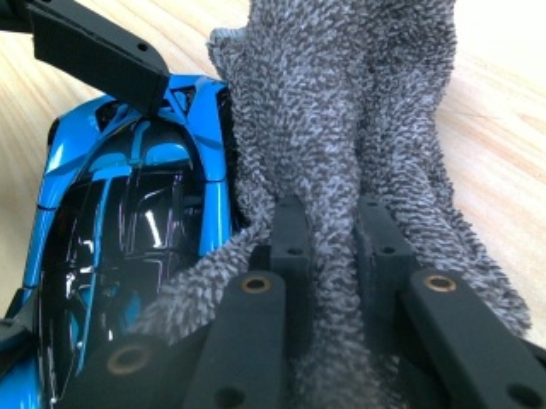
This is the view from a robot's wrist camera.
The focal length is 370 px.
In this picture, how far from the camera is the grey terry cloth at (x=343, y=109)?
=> It's 0.087 metres away.
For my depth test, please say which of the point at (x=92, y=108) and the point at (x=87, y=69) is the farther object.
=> That would be the point at (x=92, y=108).
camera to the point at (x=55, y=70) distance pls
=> It's 0.191 metres away.
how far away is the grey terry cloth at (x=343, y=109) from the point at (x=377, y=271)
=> Approximately 0.041 metres.
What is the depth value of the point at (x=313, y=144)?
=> Roughly 0.084 metres.
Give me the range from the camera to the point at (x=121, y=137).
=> Around 0.130 metres.
